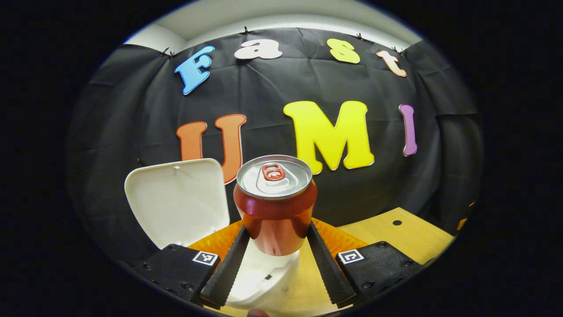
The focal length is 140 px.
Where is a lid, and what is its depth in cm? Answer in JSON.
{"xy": [274, 176], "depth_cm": 9.0}
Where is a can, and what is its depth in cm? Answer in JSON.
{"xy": [274, 195], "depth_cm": 7.8}
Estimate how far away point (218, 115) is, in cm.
48.5
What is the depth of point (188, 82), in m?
0.469
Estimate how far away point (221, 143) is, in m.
0.487
